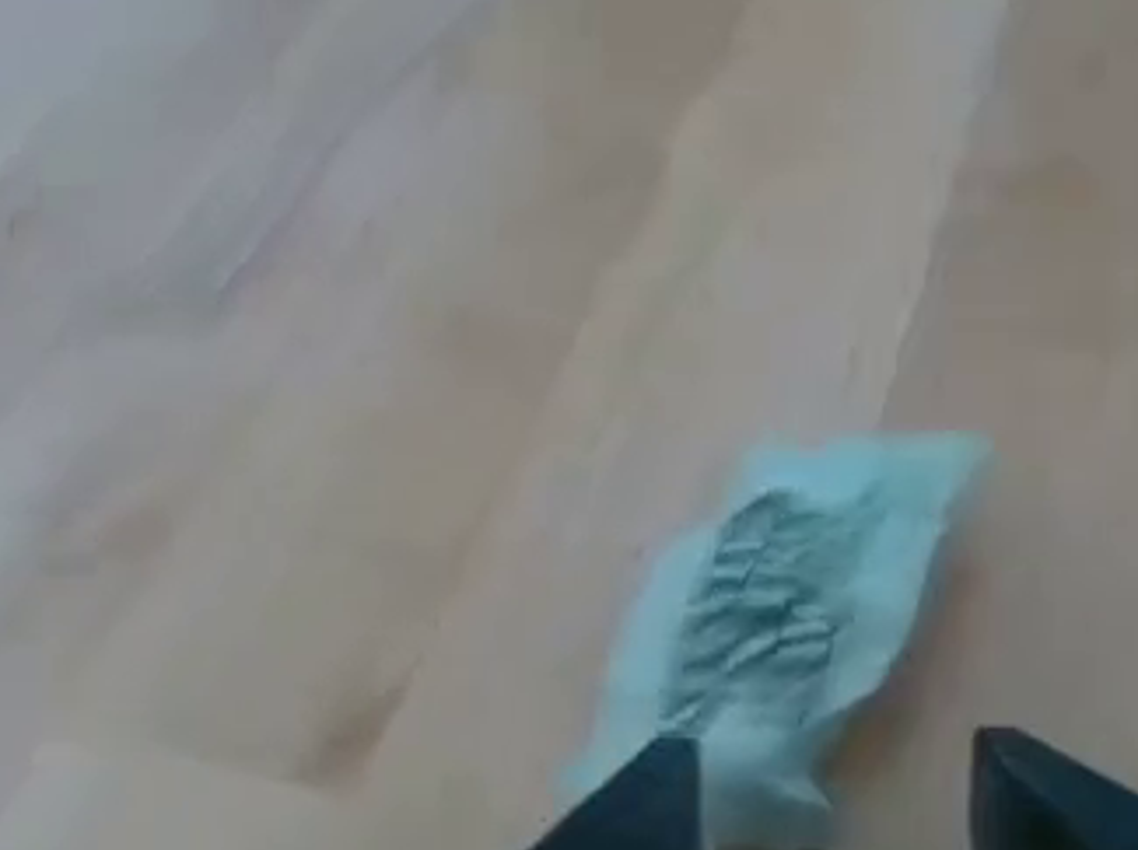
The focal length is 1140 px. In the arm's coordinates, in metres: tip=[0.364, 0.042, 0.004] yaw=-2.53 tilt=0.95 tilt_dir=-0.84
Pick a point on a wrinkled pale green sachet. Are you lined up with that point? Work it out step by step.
Wrinkled pale green sachet: pixel (789, 613)
Where the gripper would land if lowered vertically: (836, 802)
Offset right in the picture ≈ -0.003 m
Offset up in the picture ≈ 0.020 m
Picture right, in the arm's axes = (cos(yaw), sin(yaw)) = (cos(-2.53), sin(-2.53)) = (-0.819, -0.574)
Picture up, in the arm's axes = (-sin(yaw), cos(yaw)) = (0.574, -0.819)
Move = offset right × picture right + offset up × picture up = -0.003 × (-0.819, -0.574) + 0.020 × (0.574, -0.819) = (0.014, -0.015) m
Goal = tip + move = (0.364, 0.042) + (0.014, -0.015) = (0.378, 0.027) m
Length of the move = √(0.014² + (-0.015)²) = 0.021 m
Lined up (within 0.02 m)? 0.021 ≥ 0.02, so no
